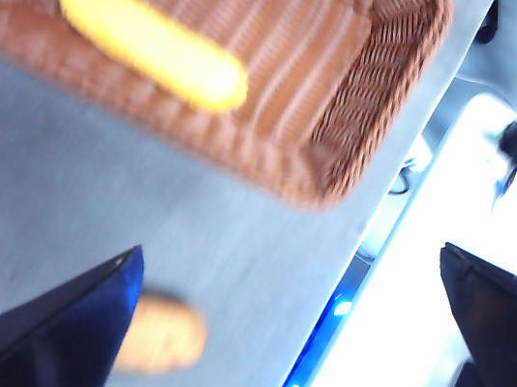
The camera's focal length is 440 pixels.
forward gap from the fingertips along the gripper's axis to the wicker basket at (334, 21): 33.6 cm
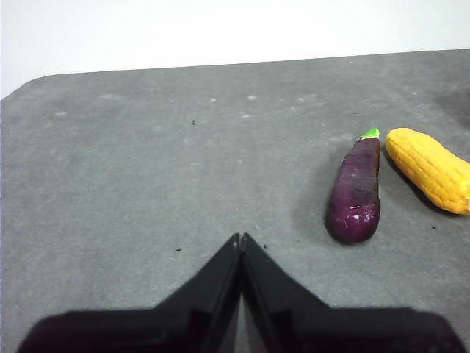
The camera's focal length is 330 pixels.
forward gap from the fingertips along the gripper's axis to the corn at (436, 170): 16.8 cm
